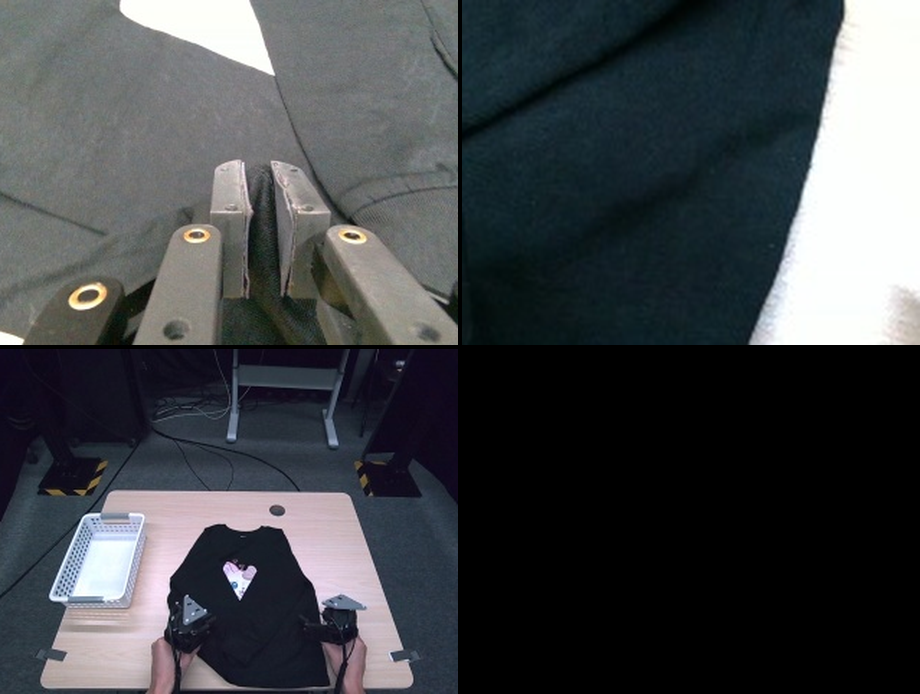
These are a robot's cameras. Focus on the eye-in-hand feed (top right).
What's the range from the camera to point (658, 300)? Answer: 0.090 m
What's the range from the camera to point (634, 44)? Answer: 0.130 m
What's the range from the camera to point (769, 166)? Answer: 0.118 m
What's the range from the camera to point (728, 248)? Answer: 0.094 m
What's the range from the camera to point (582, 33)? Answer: 0.128 m
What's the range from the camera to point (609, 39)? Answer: 0.128 m
